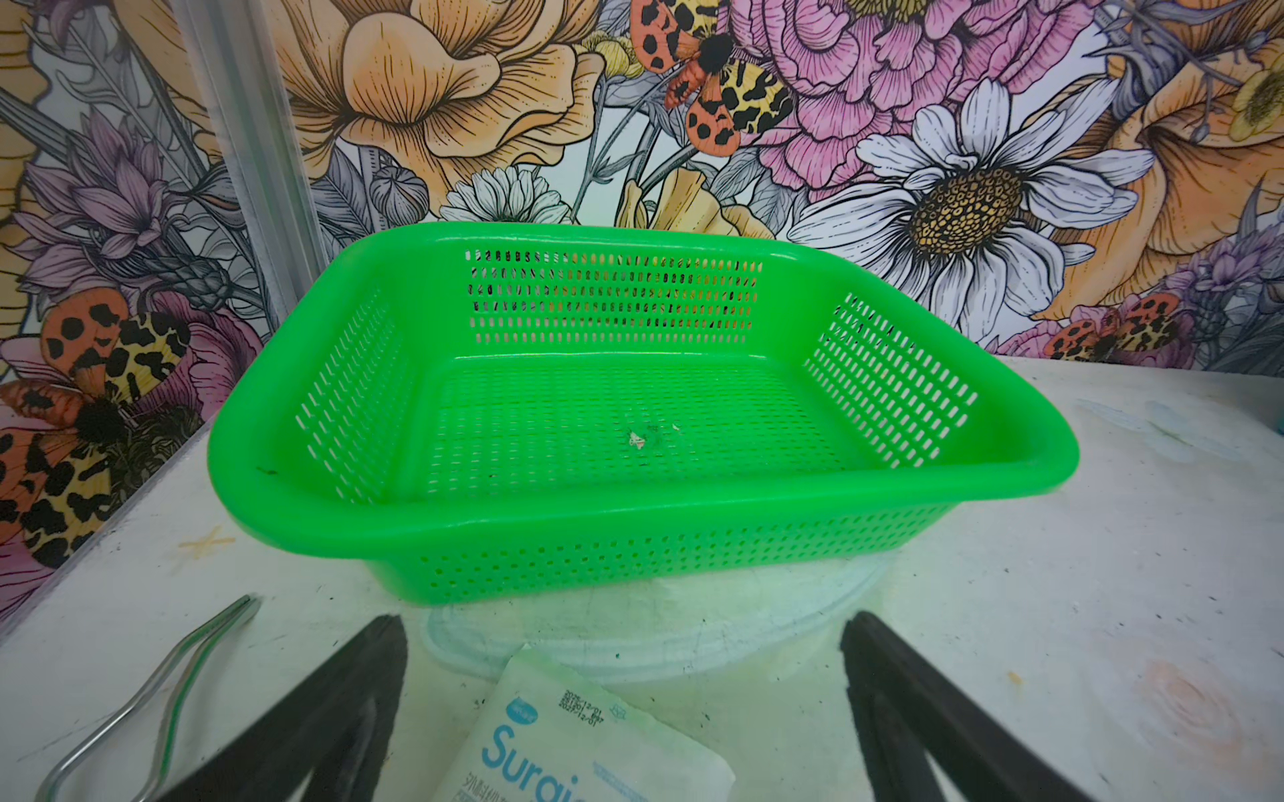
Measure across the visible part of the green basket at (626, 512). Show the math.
True span ≈ 37.1 cm
Edges: (209, 442), (982, 349)
Span in pixels = √((982 - 209)² + (442 - 349)²) = 779 px
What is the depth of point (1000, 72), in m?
0.383
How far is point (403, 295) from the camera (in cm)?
31.2
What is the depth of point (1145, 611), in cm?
25.7
